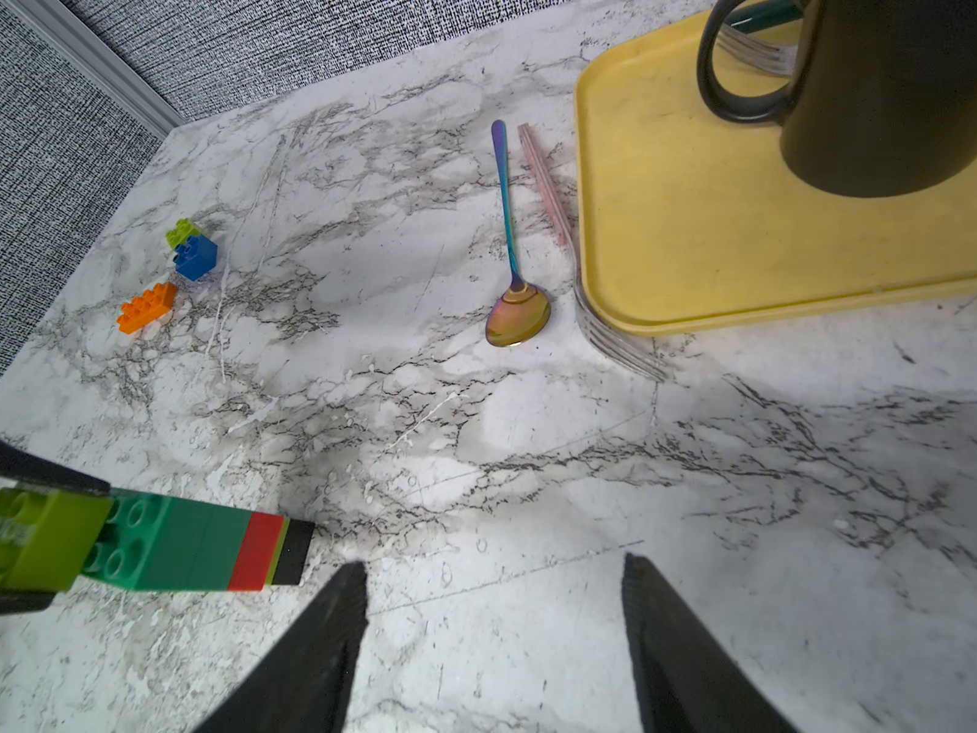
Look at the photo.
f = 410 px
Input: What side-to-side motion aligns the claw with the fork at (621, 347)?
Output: 6.7cm to the right
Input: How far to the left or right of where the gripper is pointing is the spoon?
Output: 1.4cm to the right
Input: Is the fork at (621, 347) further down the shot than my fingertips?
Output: no
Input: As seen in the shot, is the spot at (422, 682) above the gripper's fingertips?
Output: no
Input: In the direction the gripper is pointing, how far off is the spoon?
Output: 15.3cm
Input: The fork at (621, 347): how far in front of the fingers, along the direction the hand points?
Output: 13.2cm
